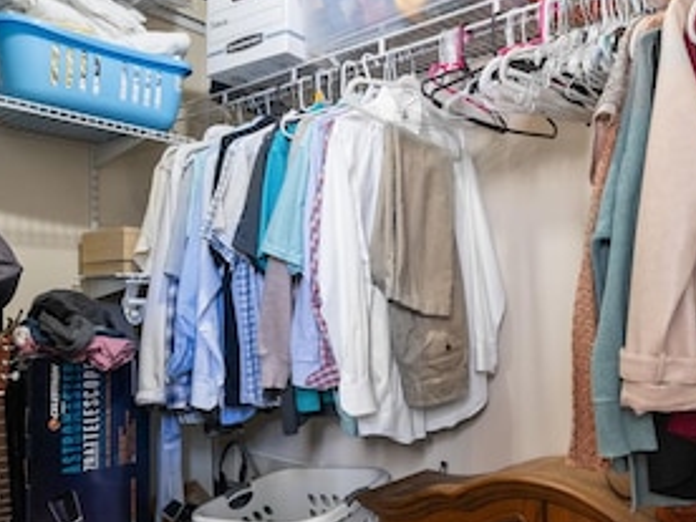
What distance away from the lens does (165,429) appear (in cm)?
200

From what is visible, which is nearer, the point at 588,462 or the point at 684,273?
the point at 684,273

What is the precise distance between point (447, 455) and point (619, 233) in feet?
3.48

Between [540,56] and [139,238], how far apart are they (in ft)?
4.18

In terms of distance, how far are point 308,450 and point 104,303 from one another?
2.68 feet

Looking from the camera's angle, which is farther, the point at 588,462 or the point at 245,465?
the point at 245,465

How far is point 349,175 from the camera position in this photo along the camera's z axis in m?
1.60

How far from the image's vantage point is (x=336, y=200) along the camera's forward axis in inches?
62.3

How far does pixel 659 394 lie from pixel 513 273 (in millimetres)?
905

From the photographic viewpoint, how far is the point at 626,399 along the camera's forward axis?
98cm

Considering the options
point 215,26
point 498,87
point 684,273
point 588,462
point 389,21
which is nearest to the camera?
point 684,273

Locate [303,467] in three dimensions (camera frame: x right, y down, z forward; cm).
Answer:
(-14, 67, 210)

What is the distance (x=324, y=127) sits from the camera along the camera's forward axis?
1.68 metres

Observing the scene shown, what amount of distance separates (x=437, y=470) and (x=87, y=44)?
156 centimetres

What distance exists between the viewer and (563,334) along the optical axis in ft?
5.70

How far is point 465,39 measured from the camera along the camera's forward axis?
1.69 metres

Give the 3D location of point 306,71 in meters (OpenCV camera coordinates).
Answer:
(-0.13, -0.57, 2.09)

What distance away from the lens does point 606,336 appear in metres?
1.04

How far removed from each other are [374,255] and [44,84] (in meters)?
1.01

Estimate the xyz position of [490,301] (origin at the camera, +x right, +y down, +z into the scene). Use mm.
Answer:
(374, 112, 1778)

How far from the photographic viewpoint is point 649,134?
1068 mm

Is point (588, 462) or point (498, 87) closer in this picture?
point (588, 462)

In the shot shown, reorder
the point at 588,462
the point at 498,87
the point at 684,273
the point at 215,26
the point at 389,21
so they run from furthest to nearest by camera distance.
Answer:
the point at 215,26 > the point at 389,21 > the point at 498,87 > the point at 588,462 > the point at 684,273
